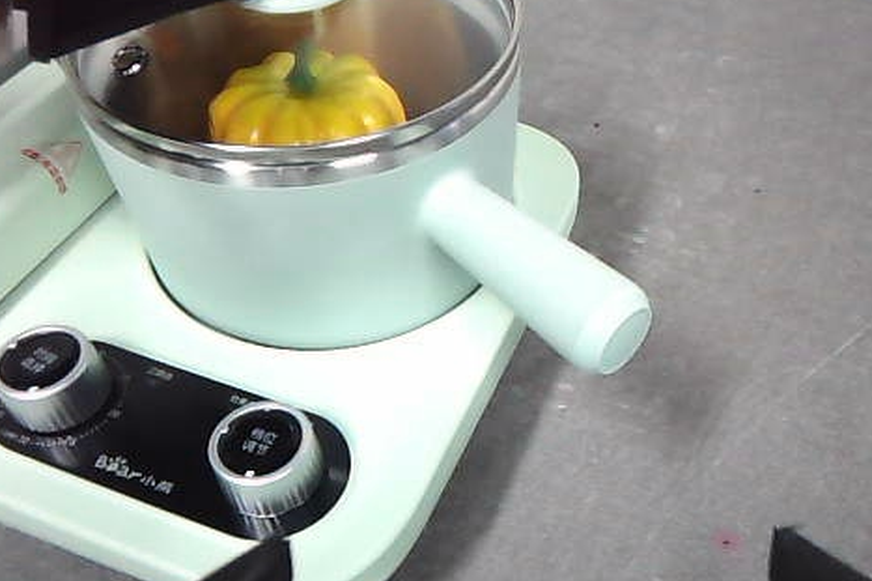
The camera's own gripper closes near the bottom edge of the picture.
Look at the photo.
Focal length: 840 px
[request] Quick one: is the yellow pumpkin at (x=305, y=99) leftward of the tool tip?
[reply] Yep.
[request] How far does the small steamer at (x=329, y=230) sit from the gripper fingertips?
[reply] 18.1 centimeters.
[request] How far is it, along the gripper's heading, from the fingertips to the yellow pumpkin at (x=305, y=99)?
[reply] 24.4 centimeters.
